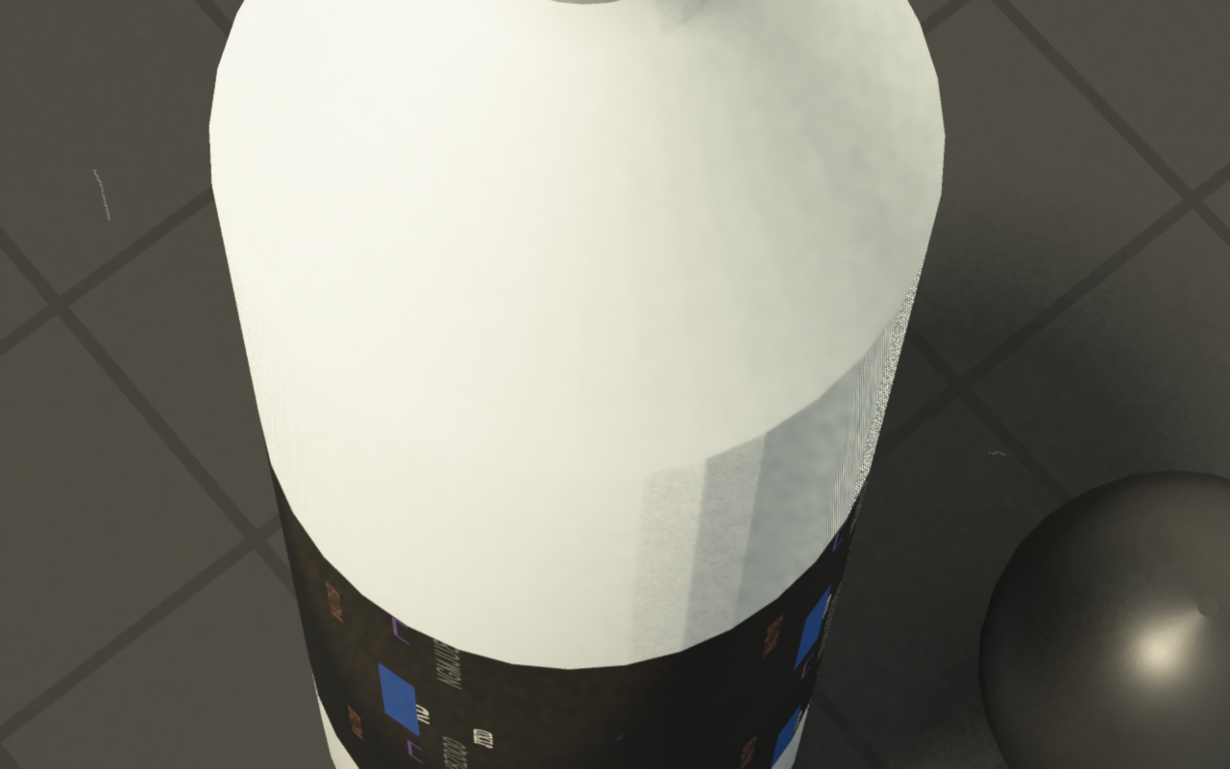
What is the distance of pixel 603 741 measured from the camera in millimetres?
522

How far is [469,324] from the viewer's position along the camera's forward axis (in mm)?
401

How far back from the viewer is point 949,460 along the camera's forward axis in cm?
66.3

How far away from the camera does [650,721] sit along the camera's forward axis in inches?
20.34

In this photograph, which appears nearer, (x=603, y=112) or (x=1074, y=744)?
(x=603, y=112)

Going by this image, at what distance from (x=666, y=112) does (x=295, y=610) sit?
28.4 centimetres

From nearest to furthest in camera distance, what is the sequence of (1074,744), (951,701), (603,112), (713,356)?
(603,112) → (713,356) → (1074,744) → (951,701)

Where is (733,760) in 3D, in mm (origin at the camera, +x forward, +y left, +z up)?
(565, -19, -59)

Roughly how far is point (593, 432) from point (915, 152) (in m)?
0.051

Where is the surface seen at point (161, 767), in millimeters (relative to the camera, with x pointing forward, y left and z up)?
(639, 81, -68)

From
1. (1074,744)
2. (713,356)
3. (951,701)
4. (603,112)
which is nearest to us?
(603,112)

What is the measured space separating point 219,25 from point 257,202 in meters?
0.282

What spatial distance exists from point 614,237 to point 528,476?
37 mm

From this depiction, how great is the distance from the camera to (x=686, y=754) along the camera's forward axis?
0.542 m

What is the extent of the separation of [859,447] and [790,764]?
0.180 metres

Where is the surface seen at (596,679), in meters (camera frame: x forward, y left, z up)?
(0.491, 0.003, -0.040)

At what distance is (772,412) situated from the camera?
0.415 metres

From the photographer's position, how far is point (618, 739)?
522 millimetres

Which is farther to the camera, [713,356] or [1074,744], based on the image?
[1074,744]

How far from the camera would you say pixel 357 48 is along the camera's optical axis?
39.4 centimetres

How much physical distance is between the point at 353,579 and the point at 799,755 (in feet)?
0.573

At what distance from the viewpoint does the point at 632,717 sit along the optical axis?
512mm
